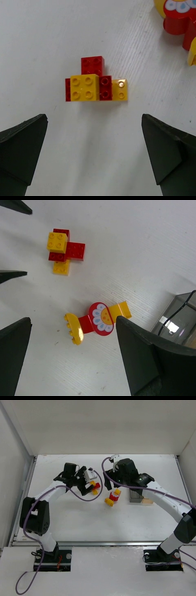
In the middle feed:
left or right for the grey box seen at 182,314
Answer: right
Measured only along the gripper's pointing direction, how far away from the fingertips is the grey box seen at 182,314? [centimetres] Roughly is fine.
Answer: 11 cm
